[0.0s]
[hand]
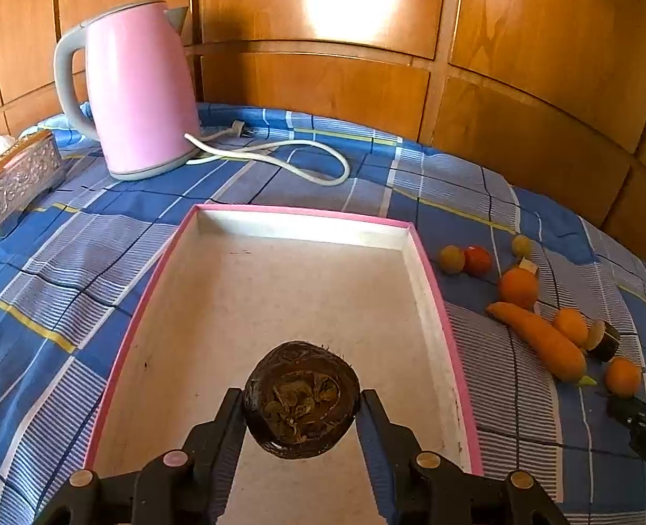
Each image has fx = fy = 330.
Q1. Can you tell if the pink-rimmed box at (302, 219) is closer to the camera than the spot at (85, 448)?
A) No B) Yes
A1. A)

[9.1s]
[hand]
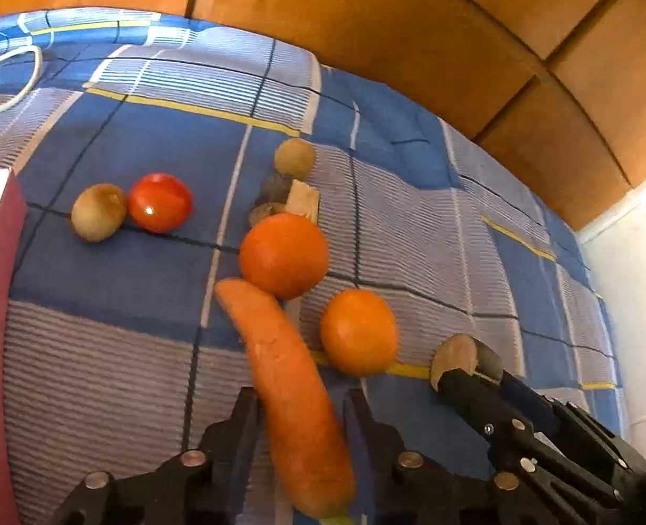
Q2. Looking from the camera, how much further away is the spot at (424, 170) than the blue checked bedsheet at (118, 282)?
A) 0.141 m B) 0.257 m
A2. A)

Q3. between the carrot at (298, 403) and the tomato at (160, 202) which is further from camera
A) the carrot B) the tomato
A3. B)

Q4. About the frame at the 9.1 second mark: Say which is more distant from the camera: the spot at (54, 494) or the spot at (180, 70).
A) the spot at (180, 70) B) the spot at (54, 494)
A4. A)

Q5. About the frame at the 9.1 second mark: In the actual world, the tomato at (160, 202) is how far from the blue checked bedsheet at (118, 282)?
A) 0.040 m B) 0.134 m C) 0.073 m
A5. A)

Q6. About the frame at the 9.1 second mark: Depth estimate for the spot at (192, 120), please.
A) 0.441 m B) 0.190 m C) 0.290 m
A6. B)

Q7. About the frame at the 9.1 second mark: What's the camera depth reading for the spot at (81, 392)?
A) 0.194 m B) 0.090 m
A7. B)

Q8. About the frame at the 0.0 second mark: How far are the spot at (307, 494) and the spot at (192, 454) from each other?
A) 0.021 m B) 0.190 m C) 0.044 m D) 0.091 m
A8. D)

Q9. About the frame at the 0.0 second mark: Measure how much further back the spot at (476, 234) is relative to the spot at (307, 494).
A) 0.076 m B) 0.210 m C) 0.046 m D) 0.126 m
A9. B)

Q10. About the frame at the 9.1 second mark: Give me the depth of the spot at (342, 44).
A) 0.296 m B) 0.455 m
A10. A)

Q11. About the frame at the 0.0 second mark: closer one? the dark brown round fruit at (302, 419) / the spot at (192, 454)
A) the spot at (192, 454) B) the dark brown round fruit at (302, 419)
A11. A)

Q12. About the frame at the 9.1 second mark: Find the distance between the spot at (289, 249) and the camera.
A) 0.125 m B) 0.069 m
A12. A)

